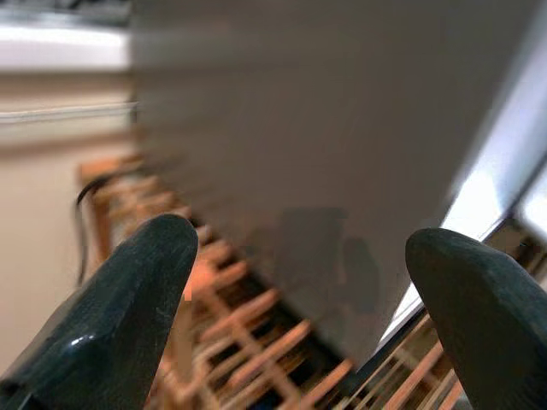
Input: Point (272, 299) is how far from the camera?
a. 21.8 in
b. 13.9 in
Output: b
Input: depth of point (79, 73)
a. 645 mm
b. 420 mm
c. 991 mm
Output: b
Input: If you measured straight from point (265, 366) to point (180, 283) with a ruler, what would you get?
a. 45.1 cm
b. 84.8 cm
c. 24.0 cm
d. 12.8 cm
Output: c
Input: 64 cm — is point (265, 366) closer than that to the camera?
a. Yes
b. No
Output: a
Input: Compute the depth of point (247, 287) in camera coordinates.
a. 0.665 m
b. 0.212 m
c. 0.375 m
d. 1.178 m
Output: c
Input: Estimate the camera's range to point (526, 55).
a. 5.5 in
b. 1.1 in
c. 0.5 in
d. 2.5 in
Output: a
